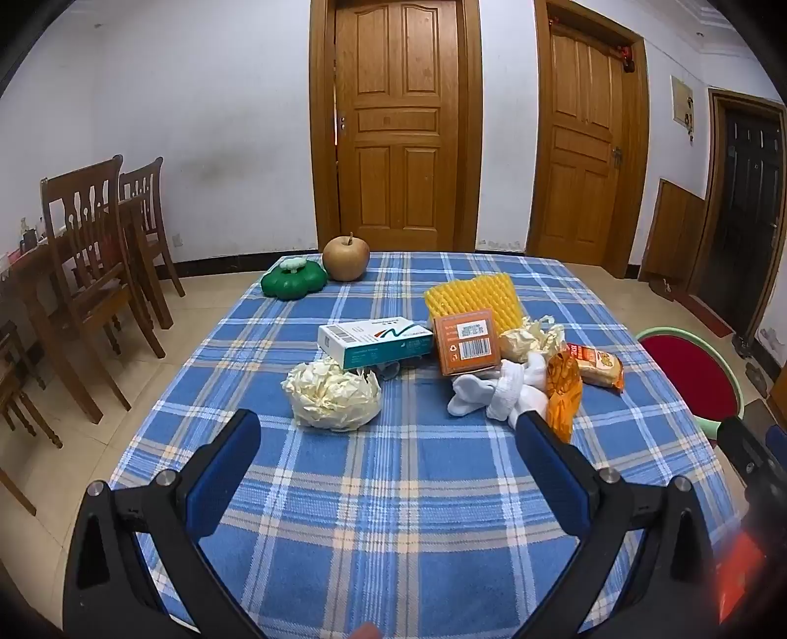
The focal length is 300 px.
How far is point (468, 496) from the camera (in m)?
0.167
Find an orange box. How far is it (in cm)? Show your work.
Position in the image: (466, 338)
Opposite edges: (437, 347), (497, 336)
Size in pixels = √((497 − 437)² + (347 − 336)²) = 61 px
Real size ≈ 4.4 cm
Distance = focal length × real size / size in pixels = 300 × 4.4 / 61 = 21.6 cm
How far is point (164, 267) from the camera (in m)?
1.852
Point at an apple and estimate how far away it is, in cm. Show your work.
Position in the image: (345, 256)
Opposite edges: (323, 265), (369, 251)
Size in pixels = √((369 − 323)² + (265 − 251)²) = 48 px
Real size ≈ 6.9 cm
Distance = focal length × real size / size in pixels = 300 × 6.9 / 48 = 43.1 cm
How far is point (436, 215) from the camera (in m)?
1.921
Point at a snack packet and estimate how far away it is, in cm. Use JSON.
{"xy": [599, 369], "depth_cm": 23.5}
